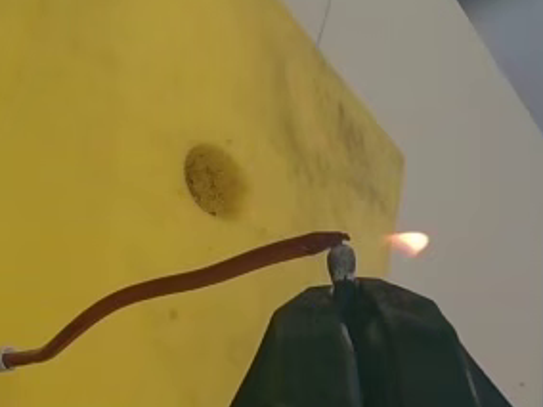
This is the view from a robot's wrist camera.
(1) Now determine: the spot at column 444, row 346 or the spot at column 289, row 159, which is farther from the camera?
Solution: the spot at column 289, row 159
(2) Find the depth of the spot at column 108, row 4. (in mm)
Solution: 350 mm
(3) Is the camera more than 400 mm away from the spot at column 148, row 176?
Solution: no
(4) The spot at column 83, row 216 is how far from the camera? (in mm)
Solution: 307 mm
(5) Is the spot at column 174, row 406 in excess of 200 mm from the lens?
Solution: yes
